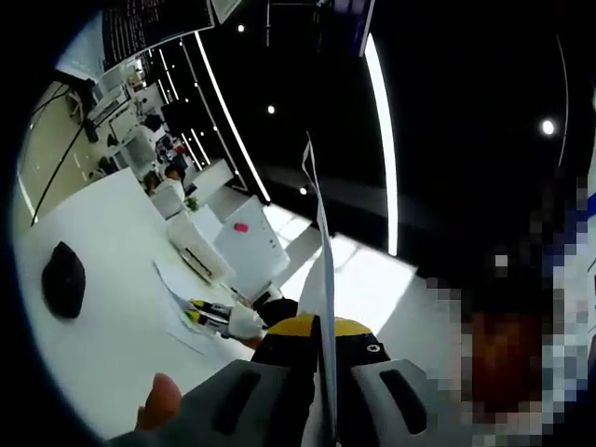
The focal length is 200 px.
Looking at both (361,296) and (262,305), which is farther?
(361,296)

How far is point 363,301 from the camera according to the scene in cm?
280.9

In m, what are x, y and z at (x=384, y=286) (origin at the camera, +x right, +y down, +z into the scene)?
(1.117, 0.979, 2.899)

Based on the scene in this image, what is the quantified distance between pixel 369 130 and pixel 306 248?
2.550 meters

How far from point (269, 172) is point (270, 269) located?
3.261 m

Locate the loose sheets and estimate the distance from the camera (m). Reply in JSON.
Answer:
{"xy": [172, 298], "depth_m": 0.370}

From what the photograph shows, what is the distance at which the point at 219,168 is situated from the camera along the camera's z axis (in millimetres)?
5681

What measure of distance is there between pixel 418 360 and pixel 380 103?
2.987 metres

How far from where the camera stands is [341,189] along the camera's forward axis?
340.3cm

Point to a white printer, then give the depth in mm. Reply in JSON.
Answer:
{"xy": [200, 247], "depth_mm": 868}

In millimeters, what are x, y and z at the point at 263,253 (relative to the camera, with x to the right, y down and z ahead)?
(-454, 254, 1691)

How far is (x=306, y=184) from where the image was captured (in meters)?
3.742

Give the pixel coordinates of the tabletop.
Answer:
(102, 307)

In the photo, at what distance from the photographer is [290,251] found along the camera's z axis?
4.012 m

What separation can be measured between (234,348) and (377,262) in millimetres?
3149

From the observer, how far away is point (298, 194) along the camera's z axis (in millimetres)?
4431

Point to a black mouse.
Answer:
(63,279)

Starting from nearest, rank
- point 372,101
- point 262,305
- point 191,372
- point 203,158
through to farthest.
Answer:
point 191,372 < point 262,305 < point 372,101 < point 203,158

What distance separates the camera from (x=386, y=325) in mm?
2407

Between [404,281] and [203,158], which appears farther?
[203,158]

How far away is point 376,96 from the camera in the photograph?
1.423m
